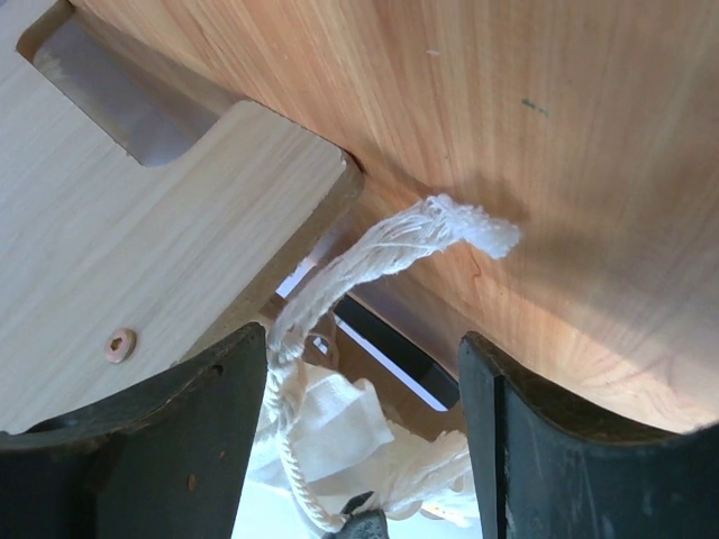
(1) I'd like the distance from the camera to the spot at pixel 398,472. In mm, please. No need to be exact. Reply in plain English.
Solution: The estimated depth of the spot at pixel 398,472 from the camera is 224 millimetres.
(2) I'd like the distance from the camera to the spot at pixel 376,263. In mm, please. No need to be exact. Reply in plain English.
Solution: The estimated depth of the spot at pixel 376,263 from the camera is 142 millimetres.
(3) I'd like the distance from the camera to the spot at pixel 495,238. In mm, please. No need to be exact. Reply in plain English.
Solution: The estimated depth of the spot at pixel 495,238 from the camera is 121 millimetres.
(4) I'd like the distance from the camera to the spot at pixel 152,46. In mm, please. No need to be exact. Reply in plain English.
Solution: The estimated depth of the spot at pixel 152,46 from the camera is 262 millimetres.
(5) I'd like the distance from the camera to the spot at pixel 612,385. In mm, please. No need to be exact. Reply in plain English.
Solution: The estimated depth of the spot at pixel 612,385 from the camera is 165 millimetres.
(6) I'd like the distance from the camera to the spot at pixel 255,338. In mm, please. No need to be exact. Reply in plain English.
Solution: The estimated depth of the spot at pixel 255,338 from the camera is 131 millimetres.
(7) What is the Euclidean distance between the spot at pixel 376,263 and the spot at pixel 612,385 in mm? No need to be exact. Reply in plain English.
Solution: The distance of the spot at pixel 376,263 from the spot at pixel 612,385 is about 97 millimetres.
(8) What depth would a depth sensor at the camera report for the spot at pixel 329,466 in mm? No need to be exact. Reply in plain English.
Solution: Looking through the camera, the spot at pixel 329,466 is about 215 millimetres away.
